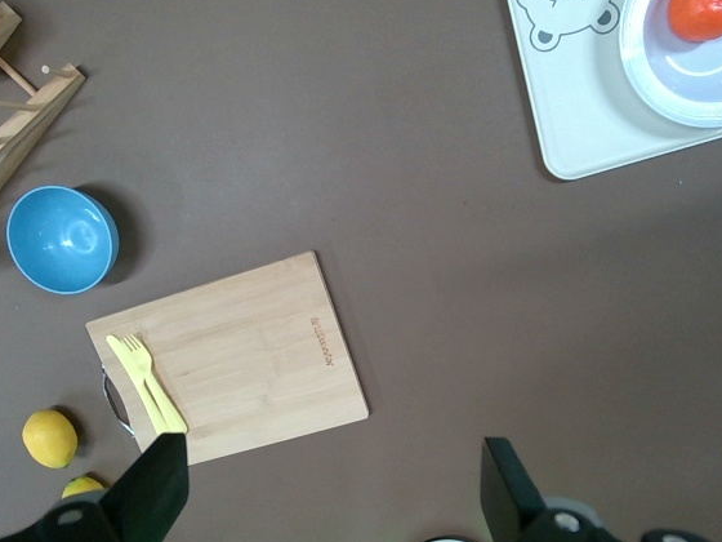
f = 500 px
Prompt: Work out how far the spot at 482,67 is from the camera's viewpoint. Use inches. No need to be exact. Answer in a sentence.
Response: From the viewpoint of this photo, the spot at 482,67 is 23 inches away.

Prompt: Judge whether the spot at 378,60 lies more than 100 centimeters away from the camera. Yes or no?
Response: No.

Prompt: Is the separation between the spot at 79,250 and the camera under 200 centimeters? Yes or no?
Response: Yes.

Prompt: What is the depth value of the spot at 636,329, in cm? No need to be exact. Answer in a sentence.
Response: The range from the camera to the spot at 636,329 is 64 centimeters.

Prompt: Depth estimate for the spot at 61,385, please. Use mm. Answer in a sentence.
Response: The depth of the spot at 61,385 is 709 millimeters.

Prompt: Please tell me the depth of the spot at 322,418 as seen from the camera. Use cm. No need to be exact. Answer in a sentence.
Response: The spot at 322,418 appears at a camera distance of 68 centimeters.

